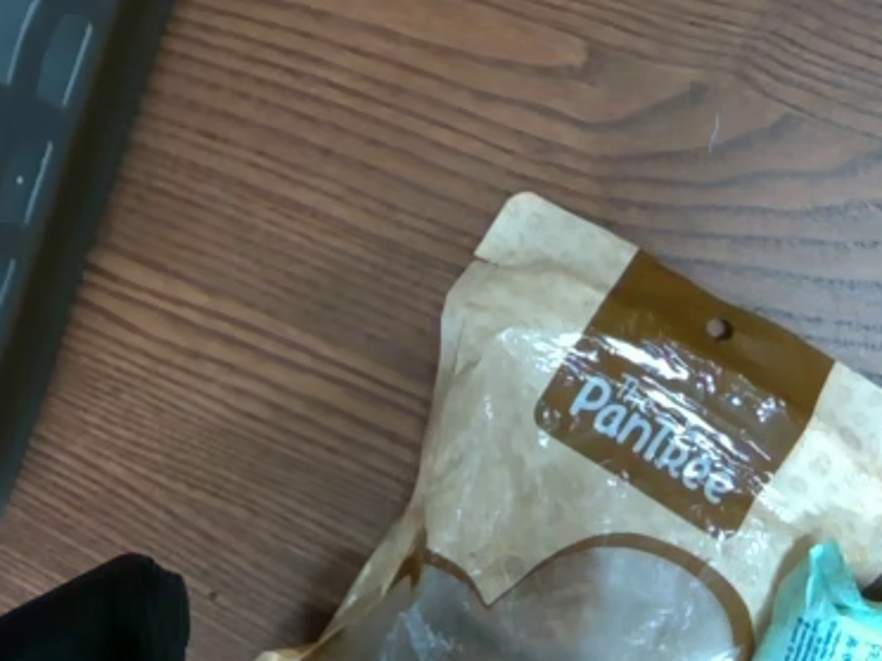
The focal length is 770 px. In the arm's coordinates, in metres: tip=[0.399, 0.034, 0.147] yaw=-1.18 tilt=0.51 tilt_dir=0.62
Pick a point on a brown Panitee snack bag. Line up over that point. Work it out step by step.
Brown Panitee snack bag: at (657, 448)
Going straight down, the gripper lands at: (594, 464)
Gap right in the image ~ 0.018 m
Gap up in the image ~ 0.004 m
Image right, in the arm's axes = (cos(yaw), sin(yaw)) = (cos(-1.18), sin(-1.18)) = (0.381, -0.925)
Image up, in the arm's axes = (-sin(yaw), cos(yaw)) = (0.925, 0.381)
Move = gap right * image right + gap up * image up = 0.018 * (0.381, -0.925) + 0.004 * (0.925, 0.381) = (0.011, -0.015) m
Goal = tip + move = (0.399, 0.034) + (0.011, -0.015) = (0.410, 0.019) m
Length of the move = sqrt(0.011**2 + (-0.015)**2) = 0.019 m
Lined up to begin with (within 0.02 m)? 0.019 < 0.02, so yes
